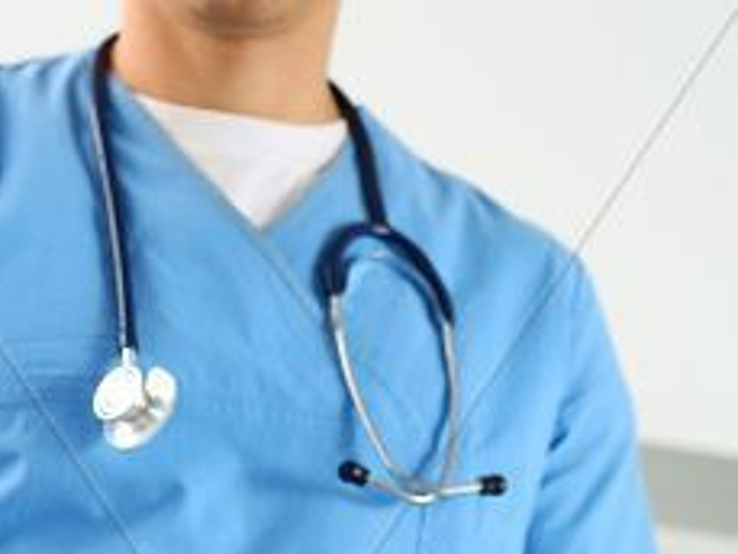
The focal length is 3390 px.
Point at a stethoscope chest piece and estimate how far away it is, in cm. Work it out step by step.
Pixel: (133, 404)
Endpoints: (114, 446), (149, 368)
Size in the image = √((149 − 114)² + (446 − 368)²) = 85 px
Actual size ≈ 4.1 cm
Distance from the camera = focal length × actual size ÷ size in the image = 3390 × 4.1 ÷ 85 = 163.5 cm
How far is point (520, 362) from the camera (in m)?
1.732
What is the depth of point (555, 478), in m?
1.771
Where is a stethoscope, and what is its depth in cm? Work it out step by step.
Pixel: (156, 388)
Endpoints: (107, 230), (507, 484)
Size in the image = √((507 − 107)² + (484 − 230)²) = 474 px
Actual size ≈ 22.7 cm
Distance from the camera = focal length × actual size ÷ size in the image = 3390 × 22.7 ÷ 474 = 162.3 cm
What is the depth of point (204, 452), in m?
1.639
